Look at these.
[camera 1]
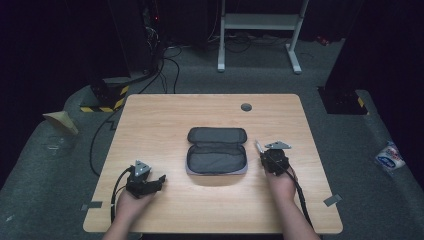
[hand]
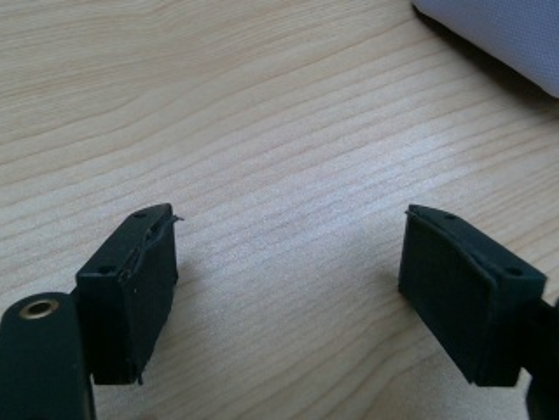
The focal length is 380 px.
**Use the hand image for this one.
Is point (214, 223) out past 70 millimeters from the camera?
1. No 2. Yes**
2

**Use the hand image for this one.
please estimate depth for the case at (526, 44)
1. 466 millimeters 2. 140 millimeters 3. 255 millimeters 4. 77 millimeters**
2

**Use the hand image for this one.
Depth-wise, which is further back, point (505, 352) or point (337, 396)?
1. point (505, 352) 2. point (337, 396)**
2

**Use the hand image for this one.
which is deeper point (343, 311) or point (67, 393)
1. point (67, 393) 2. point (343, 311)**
2

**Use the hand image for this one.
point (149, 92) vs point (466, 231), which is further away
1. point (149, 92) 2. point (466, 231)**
1

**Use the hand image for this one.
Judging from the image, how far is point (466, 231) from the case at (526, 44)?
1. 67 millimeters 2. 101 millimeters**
2

